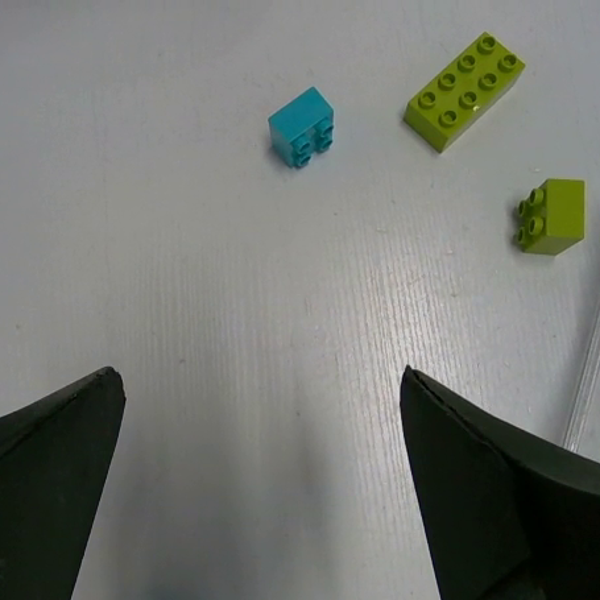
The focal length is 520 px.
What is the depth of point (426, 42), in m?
0.32
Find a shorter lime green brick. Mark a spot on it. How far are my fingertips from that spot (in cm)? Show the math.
Where the fingertips would meet: at (260, 381), depth ≈ 14.9 cm
Shorter lime green brick: at (553, 211), depth ≈ 26.4 cm
Forward = object depth − fingertip depth = 26.4 − 14.9 = 11.5 cm
Right of the fingertips ≈ 14.6 cm
Down from the fingertips ≈ -7.5 cm
Total distance = √(forward² + right² + down²) = √(11.5² + 14.6² + (-7.5)²) = 20.0 cm
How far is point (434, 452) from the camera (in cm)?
11.9
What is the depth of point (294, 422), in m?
0.29
